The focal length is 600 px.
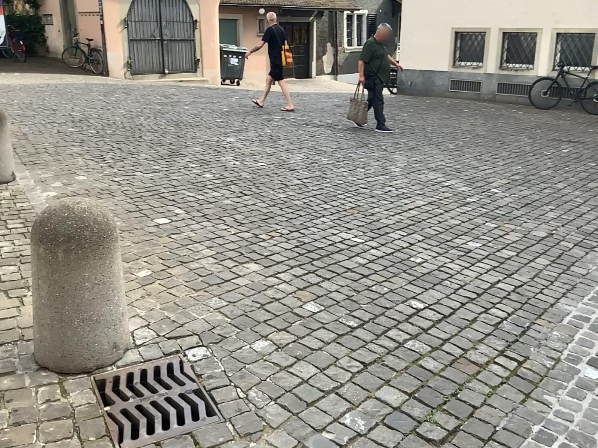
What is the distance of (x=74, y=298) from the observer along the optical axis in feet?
7.88

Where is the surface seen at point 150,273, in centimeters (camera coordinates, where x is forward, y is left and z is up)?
(344, 85, -28)

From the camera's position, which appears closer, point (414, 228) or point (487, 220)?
point (414, 228)

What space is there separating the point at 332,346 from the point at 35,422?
50.2 inches

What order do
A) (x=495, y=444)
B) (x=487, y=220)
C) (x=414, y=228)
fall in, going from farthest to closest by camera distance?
(x=487, y=220)
(x=414, y=228)
(x=495, y=444)

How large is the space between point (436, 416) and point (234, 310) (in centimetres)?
117

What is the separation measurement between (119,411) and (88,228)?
28.0 inches

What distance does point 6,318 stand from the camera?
2.85 m

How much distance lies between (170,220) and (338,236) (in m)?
1.23

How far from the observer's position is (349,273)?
367cm

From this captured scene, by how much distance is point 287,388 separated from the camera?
2.44 m

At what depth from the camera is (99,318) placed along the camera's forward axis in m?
2.47

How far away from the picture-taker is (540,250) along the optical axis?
14.3 feet

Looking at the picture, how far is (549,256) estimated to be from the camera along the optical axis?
13.9 feet

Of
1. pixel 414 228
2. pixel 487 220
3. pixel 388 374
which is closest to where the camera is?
pixel 388 374

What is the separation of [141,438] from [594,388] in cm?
193

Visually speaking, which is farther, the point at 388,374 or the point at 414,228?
the point at 414,228

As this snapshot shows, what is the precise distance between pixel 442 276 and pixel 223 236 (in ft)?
4.84

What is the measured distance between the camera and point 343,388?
8.11ft

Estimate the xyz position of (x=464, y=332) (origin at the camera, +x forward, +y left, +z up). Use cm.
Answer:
(306, -84, -55)

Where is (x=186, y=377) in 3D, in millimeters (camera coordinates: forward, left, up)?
(2504, 466, -636)

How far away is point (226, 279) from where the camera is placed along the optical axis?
3.44 metres
